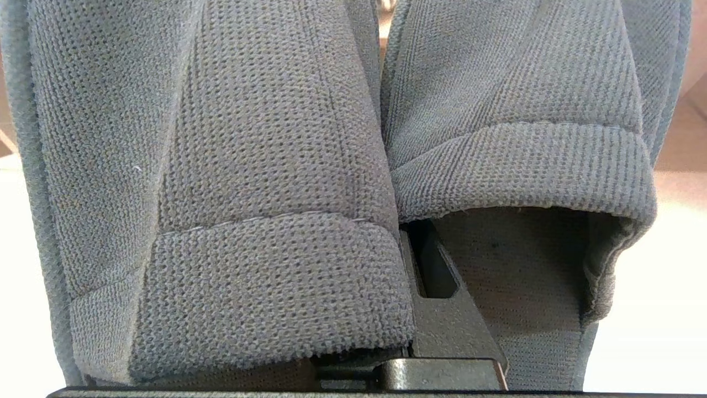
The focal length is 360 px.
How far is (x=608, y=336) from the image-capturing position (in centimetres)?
73.7

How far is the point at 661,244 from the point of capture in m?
0.892

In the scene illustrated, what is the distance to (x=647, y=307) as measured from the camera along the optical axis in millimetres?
786

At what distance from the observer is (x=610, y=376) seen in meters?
0.690

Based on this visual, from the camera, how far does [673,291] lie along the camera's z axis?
0.813 metres

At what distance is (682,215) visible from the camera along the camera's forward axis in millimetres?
955

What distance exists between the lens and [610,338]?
0.735m

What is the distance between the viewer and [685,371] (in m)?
0.707

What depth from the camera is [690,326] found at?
767mm
